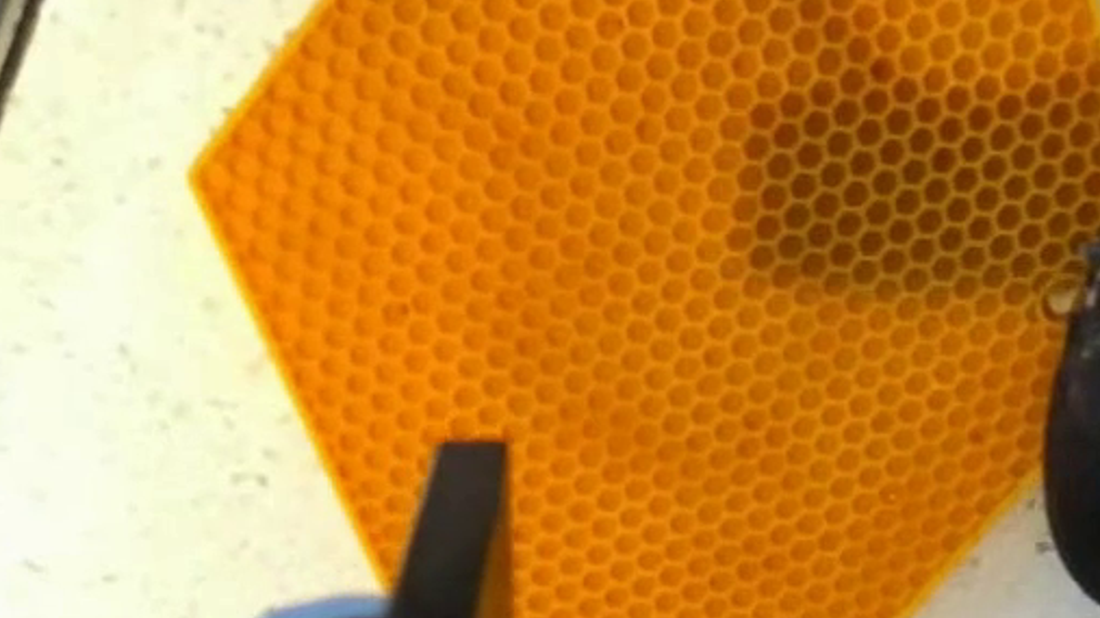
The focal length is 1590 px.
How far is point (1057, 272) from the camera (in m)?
0.31
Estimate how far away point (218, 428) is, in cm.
30.7
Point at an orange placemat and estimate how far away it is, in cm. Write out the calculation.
Location: (671, 165)
Edge pixels: (223, 128), (1066, 286)
Size in the image = sqrt((1066 - 223)^2 + (286 - 128)^2) = 858 px
Real size ≈ 16.1 cm
Depth = focal length * real size / size in the image = 1590 * 16.1 / 858 = 29.8 cm
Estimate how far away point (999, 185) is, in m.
0.30
